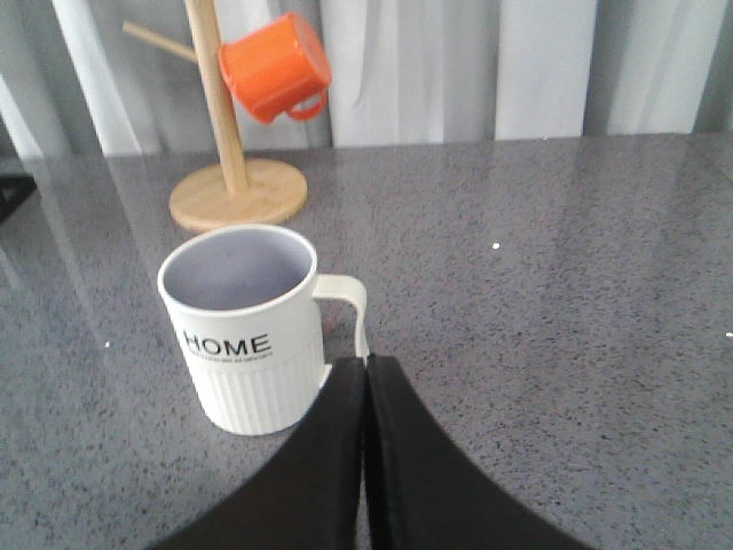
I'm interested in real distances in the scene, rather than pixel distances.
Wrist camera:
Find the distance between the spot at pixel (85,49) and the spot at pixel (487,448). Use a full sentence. A straight line from the spot at pixel (85,49) to the spot at pixel (487,448) would be 22.0 inches long.
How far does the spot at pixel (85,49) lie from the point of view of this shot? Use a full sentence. Measured from the camera, the spot at pixel (85,49) is 23.4 inches away.
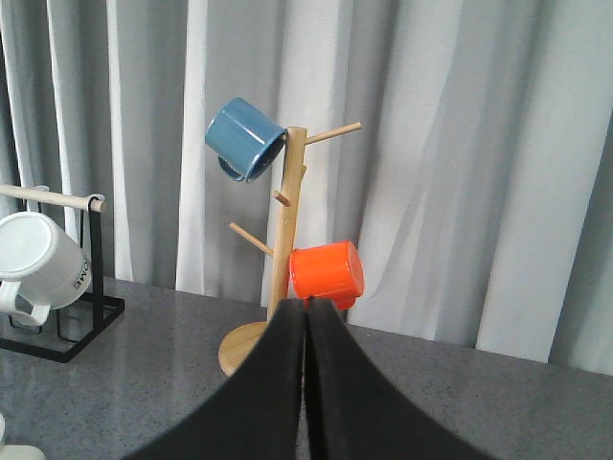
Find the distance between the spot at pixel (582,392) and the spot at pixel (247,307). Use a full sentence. A straight line from the spot at pixel (582,392) to the spot at pixel (247,307) would be 18.1 inches long.
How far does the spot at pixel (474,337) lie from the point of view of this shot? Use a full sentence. Measured from the camera, the spot at pixel (474,337) is 27.0 inches away.
